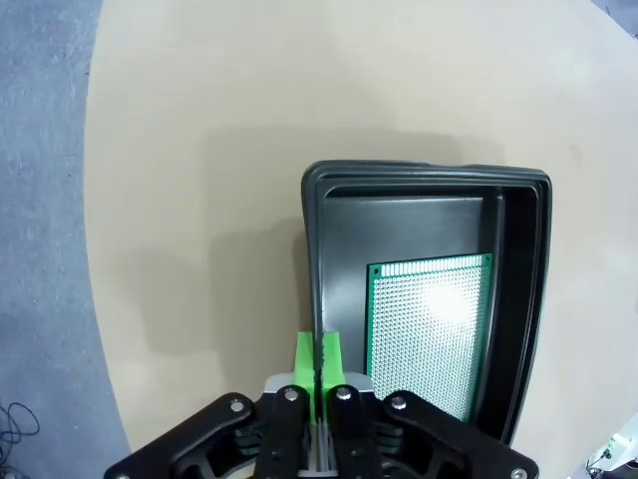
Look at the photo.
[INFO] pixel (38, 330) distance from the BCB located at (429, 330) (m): 1.162
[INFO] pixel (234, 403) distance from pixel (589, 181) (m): 0.310
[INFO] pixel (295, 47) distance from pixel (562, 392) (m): 0.358
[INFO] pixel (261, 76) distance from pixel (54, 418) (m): 1.323
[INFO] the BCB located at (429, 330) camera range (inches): 7.0
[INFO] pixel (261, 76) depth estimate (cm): 15.2
